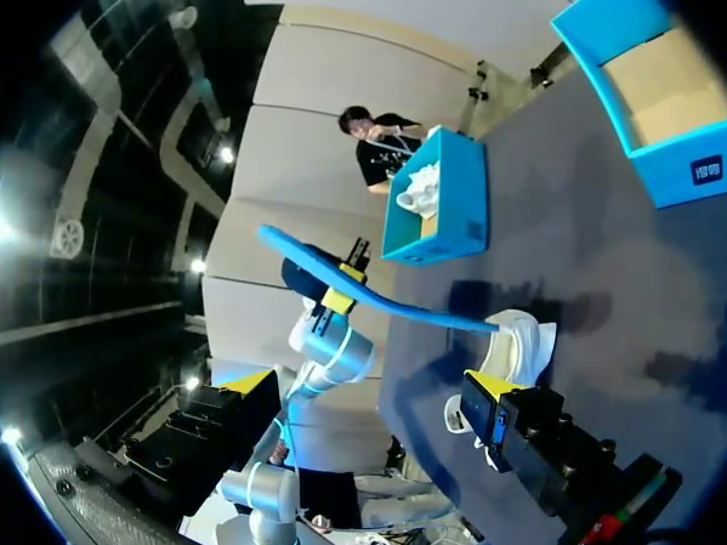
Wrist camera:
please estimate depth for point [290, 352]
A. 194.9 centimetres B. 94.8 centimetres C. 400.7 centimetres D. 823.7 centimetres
A
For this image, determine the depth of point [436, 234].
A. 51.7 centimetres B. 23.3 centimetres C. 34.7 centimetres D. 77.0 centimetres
A
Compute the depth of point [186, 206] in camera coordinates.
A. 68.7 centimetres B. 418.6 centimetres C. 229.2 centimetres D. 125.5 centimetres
B
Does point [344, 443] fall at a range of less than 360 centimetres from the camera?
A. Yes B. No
A
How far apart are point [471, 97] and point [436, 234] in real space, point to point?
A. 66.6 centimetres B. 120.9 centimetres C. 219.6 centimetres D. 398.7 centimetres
C
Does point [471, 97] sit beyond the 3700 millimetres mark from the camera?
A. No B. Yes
A
